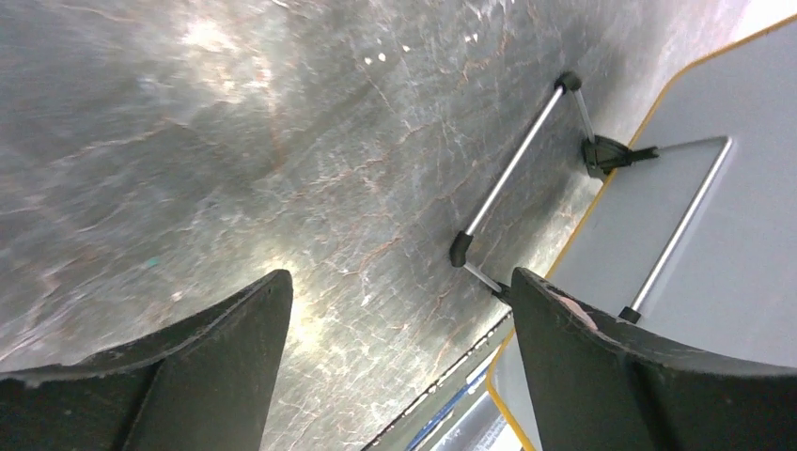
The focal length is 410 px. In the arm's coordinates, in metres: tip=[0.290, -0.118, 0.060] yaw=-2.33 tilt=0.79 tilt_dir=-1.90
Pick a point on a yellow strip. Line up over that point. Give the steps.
Yellow strip: pixel (751, 38)
Spot straight below the gripper: (319, 220)
Gap right in the picture ≈ 0.337 m
Gap up in the picture ≈ 0.048 m
Picture right, in the arm's axes = (cos(yaw), sin(yaw)) = (cos(-2.33), sin(-2.33)) = (-0.688, -0.725)
Picture up, in the arm's axes = (-sin(yaw), cos(yaw)) = (0.725, -0.688)
Move = gap right * picture right + gap up * picture up = 0.337 * (-0.688, -0.725) + 0.048 * (0.725, -0.688) = (-0.197, -0.277) m
Target = tip + move = (0.290, -0.118) + (-0.197, -0.277) = (0.093, -0.395) m
Distance to move = sqrt((-0.197)^2 + (-0.277)^2) = 0.340 m
Lined up before the move (within 0.02 m)? 0.340 >= 0.02, so no
